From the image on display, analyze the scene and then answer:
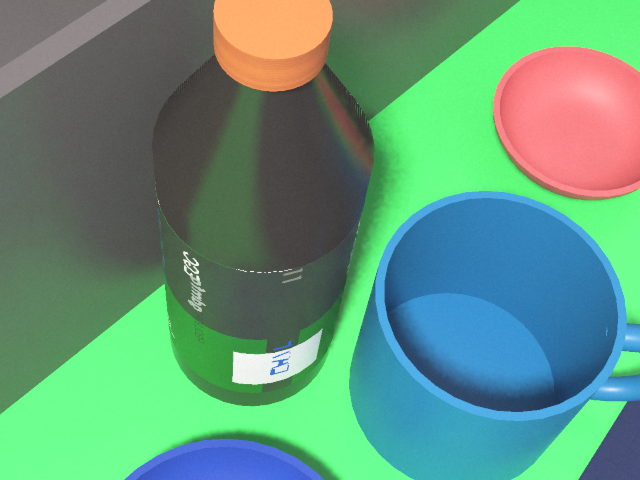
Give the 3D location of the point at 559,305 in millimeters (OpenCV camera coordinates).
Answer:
(93, 25, 408)

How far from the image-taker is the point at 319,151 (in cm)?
29.1

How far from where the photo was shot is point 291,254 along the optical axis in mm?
310

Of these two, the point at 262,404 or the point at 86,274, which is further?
the point at 262,404

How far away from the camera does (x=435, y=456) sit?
380 millimetres

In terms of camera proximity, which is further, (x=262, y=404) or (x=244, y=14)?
(x=262, y=404)

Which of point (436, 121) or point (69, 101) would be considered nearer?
point (69, 101)

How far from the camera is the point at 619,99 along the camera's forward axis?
1.627 ft

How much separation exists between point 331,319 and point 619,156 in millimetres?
183

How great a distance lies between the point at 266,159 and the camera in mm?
286

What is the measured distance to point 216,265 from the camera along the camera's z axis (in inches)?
12.53

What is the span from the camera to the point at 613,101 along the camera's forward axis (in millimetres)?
497

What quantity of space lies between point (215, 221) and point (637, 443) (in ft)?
3.823

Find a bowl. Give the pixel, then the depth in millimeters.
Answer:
(572, 122), 495 millimeters

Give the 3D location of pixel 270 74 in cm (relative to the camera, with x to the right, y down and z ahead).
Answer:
(-1.2, -4.1, 26.3)

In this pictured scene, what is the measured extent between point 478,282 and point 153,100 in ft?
0.549

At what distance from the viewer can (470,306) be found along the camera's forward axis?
0.443 m

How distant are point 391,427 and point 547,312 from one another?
0.084m
